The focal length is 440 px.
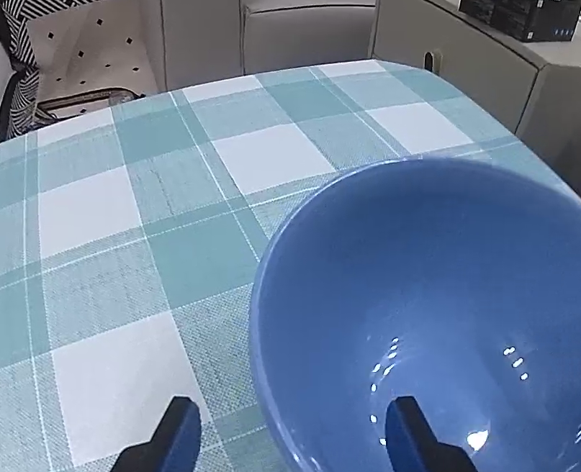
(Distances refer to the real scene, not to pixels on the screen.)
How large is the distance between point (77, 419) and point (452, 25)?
71.0 cm

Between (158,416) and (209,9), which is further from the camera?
(209,9)

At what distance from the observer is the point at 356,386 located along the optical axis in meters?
0.165

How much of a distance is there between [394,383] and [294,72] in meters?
0.374

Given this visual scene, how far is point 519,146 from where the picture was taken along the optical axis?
394 millimetres

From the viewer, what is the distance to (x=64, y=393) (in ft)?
0.677

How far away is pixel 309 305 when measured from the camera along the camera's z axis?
14.9 centimetres

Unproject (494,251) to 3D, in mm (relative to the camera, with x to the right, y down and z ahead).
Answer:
(90, 5, 181)

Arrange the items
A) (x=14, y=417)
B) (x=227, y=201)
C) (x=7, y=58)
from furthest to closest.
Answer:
(x=7, y=58), (x=227, y=201), (x=14, y=417)

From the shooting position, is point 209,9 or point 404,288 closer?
point 404,288

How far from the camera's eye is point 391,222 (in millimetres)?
176

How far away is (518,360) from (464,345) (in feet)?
0.088

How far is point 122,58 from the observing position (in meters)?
1.543

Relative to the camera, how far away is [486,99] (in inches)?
23.75

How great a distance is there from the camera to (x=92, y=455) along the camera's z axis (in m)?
0.184

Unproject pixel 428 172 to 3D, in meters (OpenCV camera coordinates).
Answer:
(0.057, -0.027, 0.175)

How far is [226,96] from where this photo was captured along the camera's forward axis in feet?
1.373

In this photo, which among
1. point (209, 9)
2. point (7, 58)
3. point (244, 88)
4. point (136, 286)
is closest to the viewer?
point (136, 286)

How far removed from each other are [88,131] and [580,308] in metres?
0.403

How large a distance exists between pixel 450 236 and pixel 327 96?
0.931ft

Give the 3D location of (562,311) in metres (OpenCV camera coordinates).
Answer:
(0.120, 0.030, 0.166)

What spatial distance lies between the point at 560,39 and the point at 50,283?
73.2 cm

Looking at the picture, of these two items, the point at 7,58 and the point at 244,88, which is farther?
the point at 7,58
